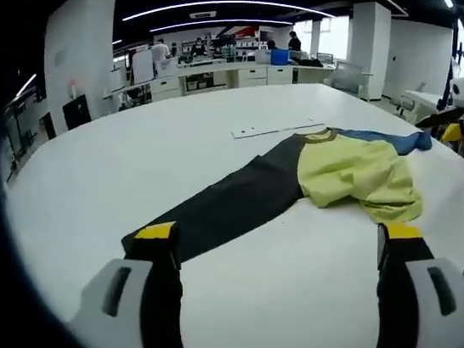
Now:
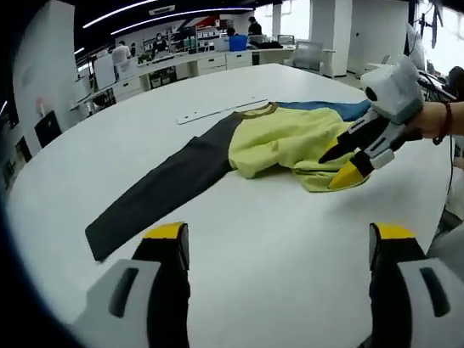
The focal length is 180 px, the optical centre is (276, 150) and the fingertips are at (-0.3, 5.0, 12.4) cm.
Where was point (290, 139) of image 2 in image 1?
[358, 171]
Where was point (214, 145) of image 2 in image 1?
[281, 168]
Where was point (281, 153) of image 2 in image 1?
[356, 186]
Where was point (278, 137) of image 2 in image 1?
[344, 166]
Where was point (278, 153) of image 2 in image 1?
[352, 185]
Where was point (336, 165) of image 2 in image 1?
[399, 200]
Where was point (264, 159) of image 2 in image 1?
[339, 190]
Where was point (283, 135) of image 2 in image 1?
[348, 165]
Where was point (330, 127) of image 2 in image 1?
[391, 163]
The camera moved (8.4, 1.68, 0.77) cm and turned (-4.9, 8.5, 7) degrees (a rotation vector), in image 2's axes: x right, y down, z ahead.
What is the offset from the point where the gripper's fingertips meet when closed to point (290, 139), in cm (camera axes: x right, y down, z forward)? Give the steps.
Same point in image 1: (358, 171)
Lens distortion: too large to triangulate
Depth ~ 29.2 cm
Right of the camera = (x - centre x) * depth / focal length = (290 - 276) * 29.2 / 180 = 2.3 cm
Down from the camera = (y - centre y) * depth / focal length = (139 - 150) * 29.2 / 180 = -1.8 cm
Offset = (right, down, depth) - fingertips = (2.3, -1.8, 29.2) - (-0.3, 5.0, 12.4) = (2.6, -6.8, 16.8) cm
Between the fingers? no
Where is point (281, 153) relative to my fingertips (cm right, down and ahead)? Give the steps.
Same point in image 1: (356, 186)
Lens distortion: too large to triangulate
Depth ~ 27.6 cm
Right of the camera = (x - centre x) * depth / focal length = (281 - 276) * 27.6 / 180 = 0.8 cm
Down from the camera = (y - centre y) * depth / focal length = (153 - 150) * 27.6 / 180 = 0.5 cm
Offset = (right, down, depth) - fingertips = (0.8, 0.5, 27.6) - (-0.3, 5.0, 12.4) = (1.1, -4.5, 15.2) cm
Between the fingers? no
